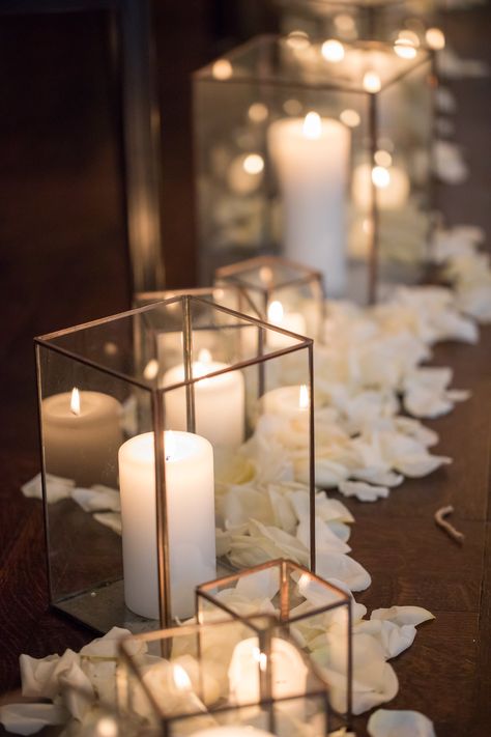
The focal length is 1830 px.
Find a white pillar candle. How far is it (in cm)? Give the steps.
Position in the image: (179, 519)
Opposite edges: (156, 617), (169, 432)
Size in the image = √((169 − 156)² + (617 − 432)²) = 185 px
Actual size ≈ 13.9 cm
Distance = focal length × actual size ÷ size in the image = 1830 × 13.9 ÷ 185 = 137.5 cm
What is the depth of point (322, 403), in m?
1.751
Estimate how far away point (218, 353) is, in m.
1.548
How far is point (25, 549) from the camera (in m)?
1.534
